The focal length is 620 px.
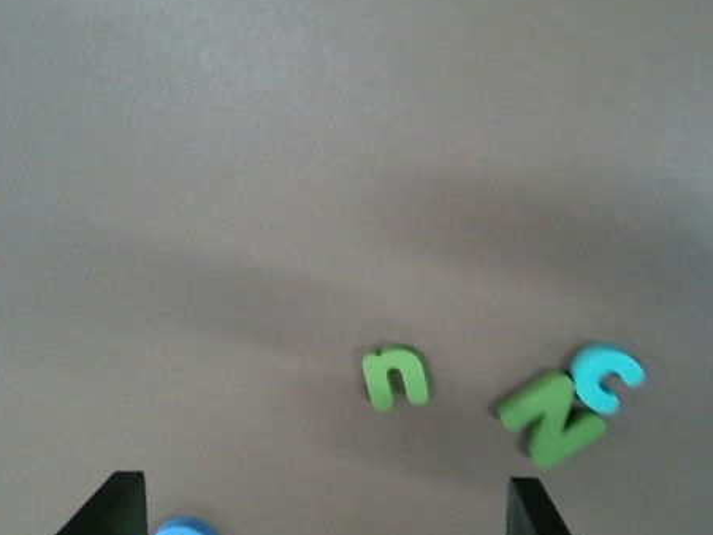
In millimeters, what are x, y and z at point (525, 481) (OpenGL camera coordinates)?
(39, -50, -141)

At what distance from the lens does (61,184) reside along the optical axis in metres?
0.253

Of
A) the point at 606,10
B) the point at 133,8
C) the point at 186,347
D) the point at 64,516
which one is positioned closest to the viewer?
the point at 606,10

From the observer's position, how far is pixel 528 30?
21.9 cm

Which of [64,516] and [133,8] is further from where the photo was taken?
[64,516]

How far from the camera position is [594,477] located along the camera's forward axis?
0.823 feet

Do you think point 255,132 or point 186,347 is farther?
point 186,347

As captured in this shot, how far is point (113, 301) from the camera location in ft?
0.857

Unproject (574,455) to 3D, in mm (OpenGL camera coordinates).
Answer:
(90, -77, -250)

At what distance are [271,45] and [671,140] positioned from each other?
15.1 cm

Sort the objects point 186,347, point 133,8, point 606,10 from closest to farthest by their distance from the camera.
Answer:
1. point 606,10
2. point 133,8
3. point 186,347

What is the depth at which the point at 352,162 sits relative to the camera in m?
0.237

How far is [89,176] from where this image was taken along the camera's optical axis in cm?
25.1

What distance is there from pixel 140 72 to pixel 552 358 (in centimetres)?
19.7

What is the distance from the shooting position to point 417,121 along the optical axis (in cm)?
23.0

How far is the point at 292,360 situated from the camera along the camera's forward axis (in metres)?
0.257

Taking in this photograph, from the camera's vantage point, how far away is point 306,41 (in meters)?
0.230

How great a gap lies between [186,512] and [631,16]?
0.273 meters

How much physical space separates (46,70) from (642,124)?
0.229 m

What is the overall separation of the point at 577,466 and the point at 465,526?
0.180 ft

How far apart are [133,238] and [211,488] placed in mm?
116

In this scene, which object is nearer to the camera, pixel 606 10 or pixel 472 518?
pixel 606 10

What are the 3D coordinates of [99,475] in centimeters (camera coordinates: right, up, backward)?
(-11.8, -9.5, -28.0)
